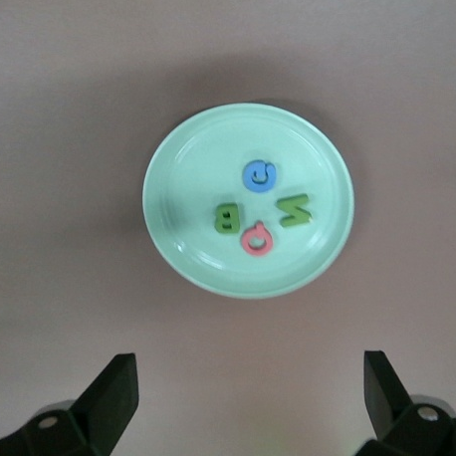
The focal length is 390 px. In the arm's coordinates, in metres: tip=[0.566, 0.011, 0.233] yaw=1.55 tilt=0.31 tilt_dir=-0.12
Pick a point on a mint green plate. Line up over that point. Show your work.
Mint green plate: pixel (195, 168)
Where the gripper would land: (269, 183)
Error right in the picture: about -0.070 m
Error up in the picture: about 0.015 m
Picture right, in the arm's axes = (cos(yaw), sin(yaw)) = (cos(1.55), sin(1.55)) = (0.021, 1.000)
Picture up, in the arm's axes = (-sin(yaw), cos(yaw)) = (-1.000, 0.021)
Move = error right * picture right + error up * picture up = -0.070 * (0.021, 1.000) + 0.015 * (-1.000, 0.021) = (-0.016, -0.070) m
Goal = tip + move = (0.566, 0.011) + (-0.016, -0.070) = (0.550, -0.059) m
Length of the move = sqrt((-0.016)^2 + (-0.070)^2) = 0.072 m
Lined up before moving (within 0.02 m)? 0.072 >= 0.02, so no
